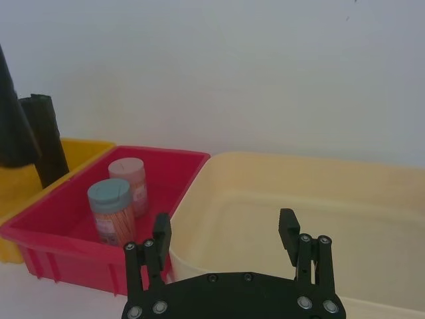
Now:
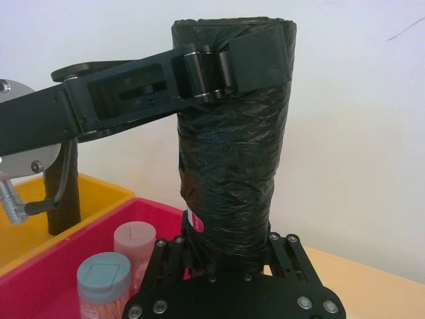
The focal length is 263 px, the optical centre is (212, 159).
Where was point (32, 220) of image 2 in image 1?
[24, 184]
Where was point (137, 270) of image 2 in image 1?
[134, 193]
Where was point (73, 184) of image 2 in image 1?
[57, 141]
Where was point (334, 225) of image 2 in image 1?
[289, 139]
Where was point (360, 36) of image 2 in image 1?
out of view
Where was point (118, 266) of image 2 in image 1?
[120, 185]
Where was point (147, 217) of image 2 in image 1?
hidden
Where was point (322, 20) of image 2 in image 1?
out of view
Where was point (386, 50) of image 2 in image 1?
out of view
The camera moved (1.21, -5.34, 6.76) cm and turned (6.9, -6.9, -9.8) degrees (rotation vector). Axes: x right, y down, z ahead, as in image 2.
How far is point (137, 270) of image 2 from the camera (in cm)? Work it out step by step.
Same point in image 1: (134, 193)
Lens distortion: small
With the camera's turn undone = (134, 193) rotated by (-6.9, 6.9, 9.8) degrees = (159, 213)
Shift in y = 213 - 270 = -57 px
Pixels from centre = 213 - 159 = 54 px
Depth = (focal length * move down - pixels from centre * move ahead) / shift = (263 * (-5.34) - 54 * 6.76) / (-57) = (-1404.42 - 365.04) / (-57) = -1769.46 / (-57) = 31.0 cm
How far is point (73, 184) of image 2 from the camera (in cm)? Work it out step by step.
Same point in image 1: (57, 141)
Lens distortion: small
With the camera's turn undone = (57, 141) rotated by (-6.9, 6.9, 9.8) degrees = (100, 151)
Shift in y = 151 - 184 = -33 px
Pixels from centre = 151 - 159 = -8 px
Depth = (focal length * move down - pixels from centre * move ahead) / shift = (263 * (-5.34) - (-8) * 6.76) / (-33) = (-1404.42 - (-54.08)) / (-33) = -1350.34 / (-33) = 40.9 cm
